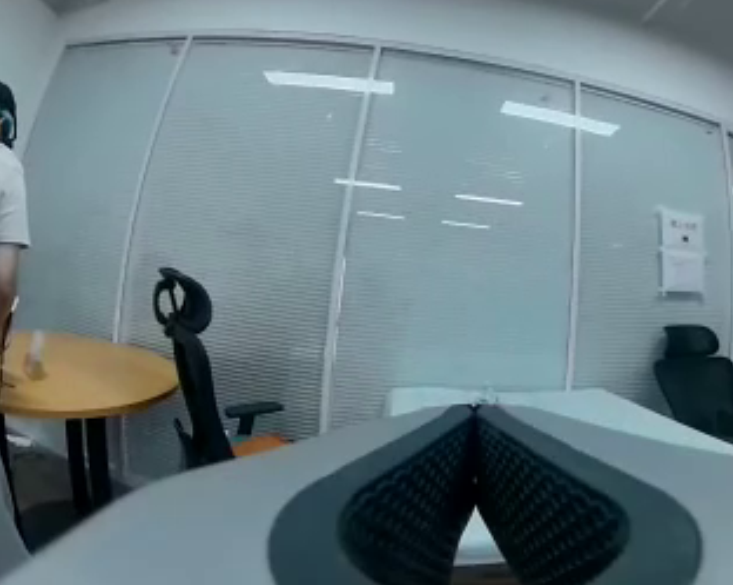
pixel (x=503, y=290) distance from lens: 157.3 cm
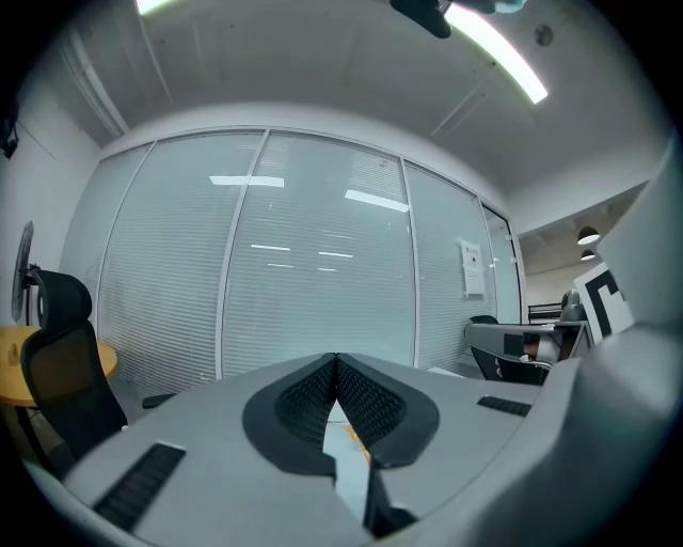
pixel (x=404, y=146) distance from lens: 127.0 cm
